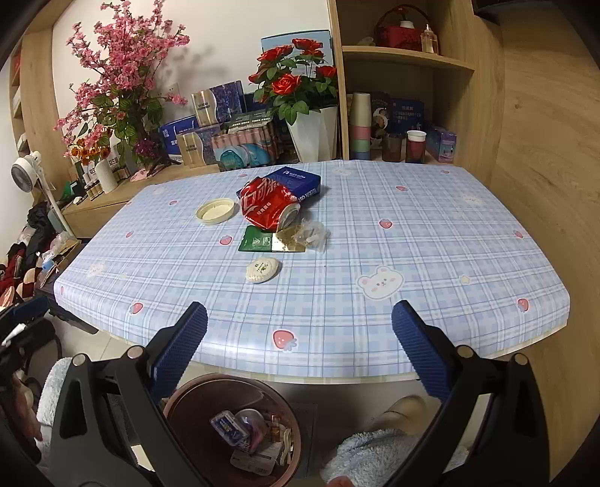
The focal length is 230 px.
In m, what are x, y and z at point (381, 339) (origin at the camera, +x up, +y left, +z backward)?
(-0.115, -0.095, -0.240)

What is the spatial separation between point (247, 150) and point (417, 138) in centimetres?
55.0

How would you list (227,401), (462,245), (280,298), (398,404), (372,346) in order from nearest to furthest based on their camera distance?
(372,346) → (280,298) → (462,245) → (227,401) → (398,404)

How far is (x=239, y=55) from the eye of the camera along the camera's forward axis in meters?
0.757

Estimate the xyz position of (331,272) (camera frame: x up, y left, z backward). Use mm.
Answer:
(-47, -45, -332)

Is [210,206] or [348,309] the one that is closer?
[348,309]

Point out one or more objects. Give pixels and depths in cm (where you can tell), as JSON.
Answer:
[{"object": "clear wrapper", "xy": [313, 234]}, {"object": "cream lid", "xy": [216, 211], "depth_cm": 51.3}, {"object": "low wooden sideboard", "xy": [113, 195], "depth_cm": 93.2}, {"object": "checked tablecloth", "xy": [375, 232], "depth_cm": 39.1}, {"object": "blue carton", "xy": [300, 180], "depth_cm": 49.2}, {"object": "green sachet", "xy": [257, 240], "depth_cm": 38.2}]

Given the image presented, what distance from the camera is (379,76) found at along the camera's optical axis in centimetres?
73.0

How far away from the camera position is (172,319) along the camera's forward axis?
11.24 inches

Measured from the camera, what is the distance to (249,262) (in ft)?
1.201

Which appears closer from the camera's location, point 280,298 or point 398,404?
point 280,298

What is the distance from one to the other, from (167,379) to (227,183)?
63.1cm

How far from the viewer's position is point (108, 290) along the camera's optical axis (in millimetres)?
338

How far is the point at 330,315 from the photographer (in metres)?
0.276

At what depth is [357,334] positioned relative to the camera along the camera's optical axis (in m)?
0.250

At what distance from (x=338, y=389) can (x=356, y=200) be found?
56.6 cm

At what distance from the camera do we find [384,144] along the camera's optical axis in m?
0.695

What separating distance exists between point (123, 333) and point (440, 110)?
1170 millimetres
